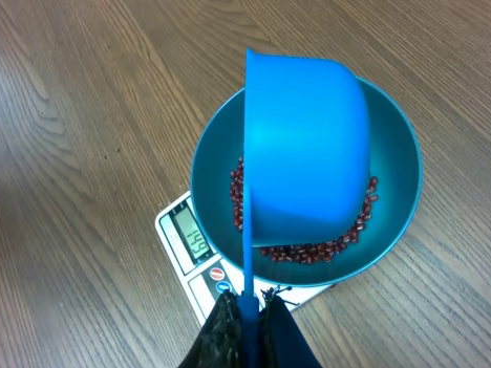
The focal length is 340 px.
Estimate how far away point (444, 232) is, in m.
0.306
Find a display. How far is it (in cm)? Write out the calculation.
Pixel: (192, 235)
Endpoints: (180, 211), (202, 255)
Size in pixels = √((202 - 180)² + (255 - 211)²) = 49 px
Real size ≈ 5.2 cm
Distance = focal length × real size / size in pixels = 340 × 5.2 / 49 = 36.1 cm
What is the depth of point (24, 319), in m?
0.378
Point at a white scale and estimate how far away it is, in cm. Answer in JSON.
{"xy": [208, 276], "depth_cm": 32.7}
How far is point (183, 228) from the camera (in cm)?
35.0
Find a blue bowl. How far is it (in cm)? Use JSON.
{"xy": [395, 147], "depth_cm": 25.9}
